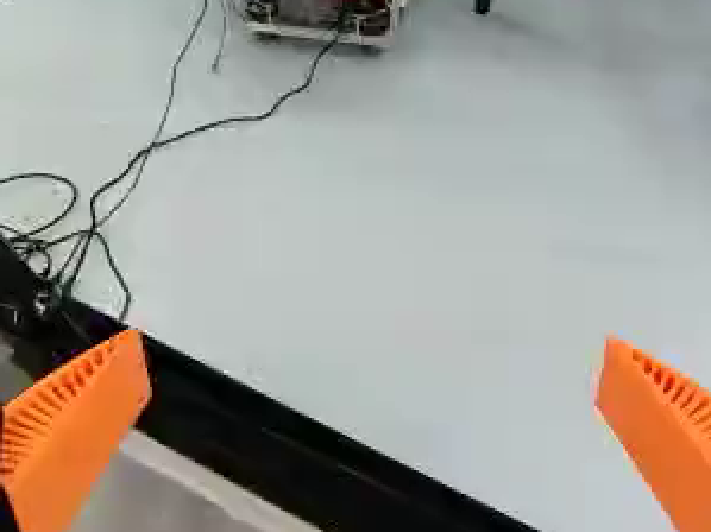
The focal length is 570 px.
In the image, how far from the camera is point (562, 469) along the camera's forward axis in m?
1.040

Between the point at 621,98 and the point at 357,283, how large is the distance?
989 mm

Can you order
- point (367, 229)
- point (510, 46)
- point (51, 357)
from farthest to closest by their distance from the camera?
1. point (510, 46)
2. point (367, 229)
3. point (51, 357)

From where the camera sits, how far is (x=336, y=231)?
1.329 m

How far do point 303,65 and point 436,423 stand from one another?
1.106 meters

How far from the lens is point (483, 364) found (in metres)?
1.149

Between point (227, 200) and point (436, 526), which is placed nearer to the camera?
point (436, 526)

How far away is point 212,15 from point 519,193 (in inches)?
45.06

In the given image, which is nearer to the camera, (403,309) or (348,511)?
(348,511)

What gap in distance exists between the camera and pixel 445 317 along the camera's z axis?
1.209 m

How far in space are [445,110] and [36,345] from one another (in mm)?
1423

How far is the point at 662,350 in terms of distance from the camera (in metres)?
1.166

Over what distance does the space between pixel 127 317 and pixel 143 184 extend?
1.209 feet

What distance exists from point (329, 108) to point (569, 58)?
775 mm

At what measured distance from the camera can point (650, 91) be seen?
63.24 inches

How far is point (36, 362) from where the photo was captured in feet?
0.930

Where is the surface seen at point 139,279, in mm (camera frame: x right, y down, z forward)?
(-466, 26, 1259)

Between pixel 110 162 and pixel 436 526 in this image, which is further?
pixel 110 162

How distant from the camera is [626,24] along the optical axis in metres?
1.794

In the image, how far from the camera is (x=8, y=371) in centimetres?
32.0

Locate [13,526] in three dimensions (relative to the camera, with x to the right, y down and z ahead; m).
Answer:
(-0.069, 0.052, 0.121)

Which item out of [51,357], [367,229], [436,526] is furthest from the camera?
[367,229]

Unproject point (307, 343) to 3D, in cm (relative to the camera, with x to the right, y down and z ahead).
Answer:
(-9.4, 15.4, 117.5)
